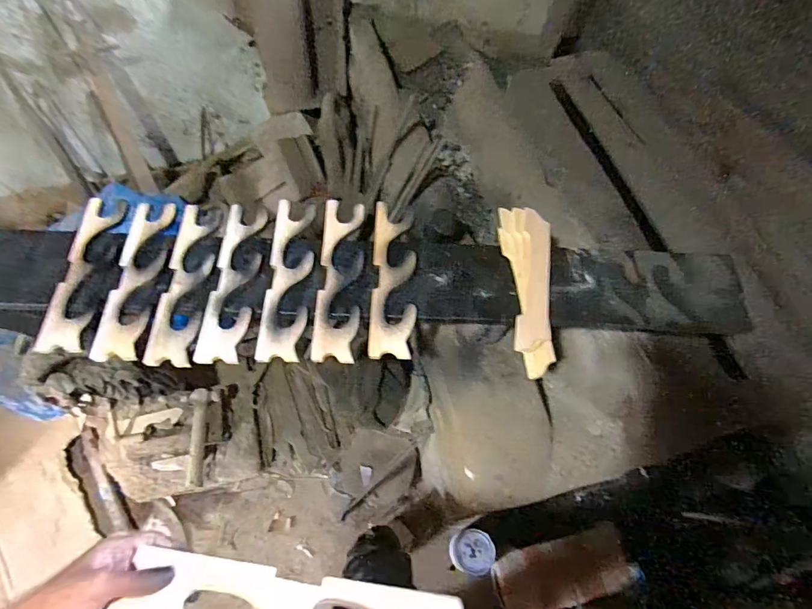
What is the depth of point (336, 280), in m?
0.758
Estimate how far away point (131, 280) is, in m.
0.747
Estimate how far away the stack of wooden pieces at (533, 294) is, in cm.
76.8
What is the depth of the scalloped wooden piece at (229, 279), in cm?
75.6
